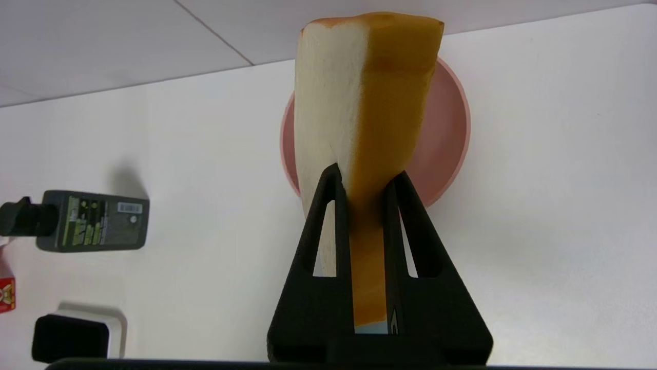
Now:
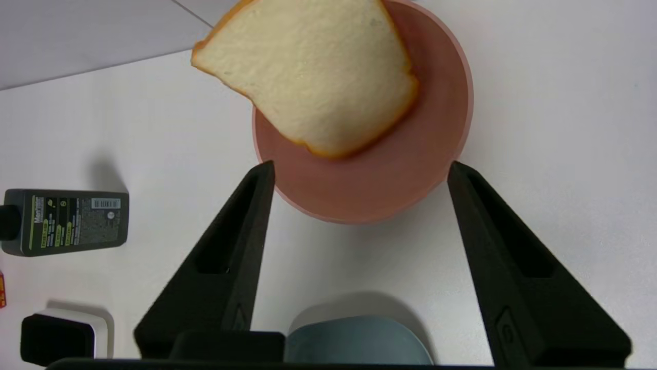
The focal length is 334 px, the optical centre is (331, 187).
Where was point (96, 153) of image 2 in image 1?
[120, 162]
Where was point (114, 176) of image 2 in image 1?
[136, 183]
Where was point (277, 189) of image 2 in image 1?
[302, 194]
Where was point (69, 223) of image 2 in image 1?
[97, 223]
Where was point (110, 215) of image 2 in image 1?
[132, 218]
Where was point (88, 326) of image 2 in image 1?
[104, 325]
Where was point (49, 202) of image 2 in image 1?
[83, 203]
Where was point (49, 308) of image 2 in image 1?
[61, 309]
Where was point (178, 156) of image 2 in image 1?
[200, 167]
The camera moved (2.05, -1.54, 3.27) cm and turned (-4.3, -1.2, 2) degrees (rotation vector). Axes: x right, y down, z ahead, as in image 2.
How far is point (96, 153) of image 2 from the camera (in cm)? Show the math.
Same point in image 1: (120, 162)
Lens distortion: small
Corrected for the turn = (120, 162) rotated by (4.3, 1.2, -2) degrees = (127, 144)
Shift in x = 127 - 96 = 31 px
Pixels from centre = 127 - 331 = -204 px
Depth = (focal length · move right - pixels from centre · move ahead) / shift = (334 · 2.05 - (-204) · 3.27) / 31 = (684.7 - (-667.08)) / 31 = 1351.78 / 31 = 43.6 cm
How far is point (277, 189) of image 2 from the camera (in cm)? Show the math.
Same point in image 1: (302, 194)
Lens distortion: small
Corrected for the turn = (302, 194) rotated by (4.3, 1.2, -2) degrees = (309, 170)
Shift in x = 309 - 277 = 32 px
Pixels from centre = 309 - 331 = -22 px
Depth = (focal length · move right - pixels from centre · move ahead) / shift = (334 · 2.05 - (-22) · 3.27) / 32 = (684.7 - (-71.94)) / 32 = 756.64 / 32 = 23.6 cm
